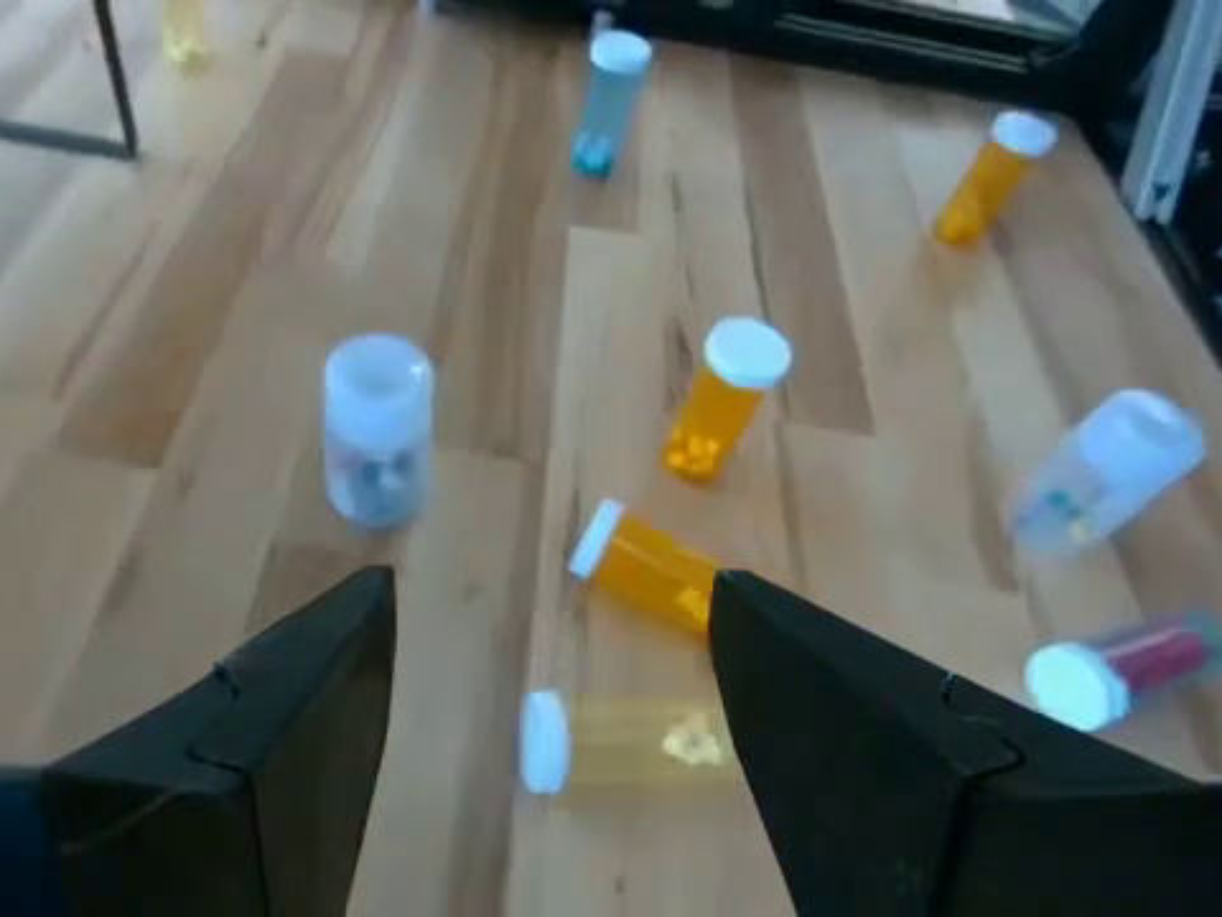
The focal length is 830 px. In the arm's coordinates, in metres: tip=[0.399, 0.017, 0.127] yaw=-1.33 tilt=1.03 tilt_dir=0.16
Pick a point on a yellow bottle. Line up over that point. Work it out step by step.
Yellow bottle: at (1024, 136)
Going straight down, the gripper lands at: (469, 866)
Error right in the image ≈ 0.241 m
Error up in the image ≈ 0.295 m
Image right, in the arm's axes = (cos(yaw), sin(yaw)) = (cos(-1.33), sin(-1.33)) = (0.238, -0.971)
Image up, in the arm's axes = (-sin(yaw), cos(yaw)) = (0.971, 0.238)
Move = error right × image right + error up × image up = 0.241 × (0.238, -0.971) + 0.295 × (0.971, 0.238) = (0.344, -0.164) m
Target = tip + move = (0.399, 0.017) + (0.344, -0.164) = (0.743, -0.147) m
Length of the move = √(0.344² + (-0.164)²) = 0.381 m
Lined up already (within 0.02 m)? 0.381 ≥ 0.02, so no
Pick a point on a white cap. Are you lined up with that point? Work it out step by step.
White cap: at (747, 347)
Going straight down, the gripper lands at: (469, 866)
Error right in the image ≈ 0.080 m
Error up in the image ≈ 0.140 m
Image right, in the arm's axes = (cos(yaw), sin(yaw)) = (cos(-1.33), sin(-1.33)) = (0.238, -0.971)
Image up, in the arm's axes = (-sin(yaw), cos(yaw)) = (0.971, 0.238)
Move = error right × image right + error up × image up = 0.080 × (0.238, -0.971) + 0.140 × (0.971, 0.238) = (0.155, -0.044) m
Target = tip + move = (0.399, 0.017) + (0.155, -0.044) = (0.554, -0.027) m
Length of the move = √(0.155² + (-0.044)²) = 0.161 m
Lined up (within 0.02 m)? 0.161 ≥ 0.02, so no
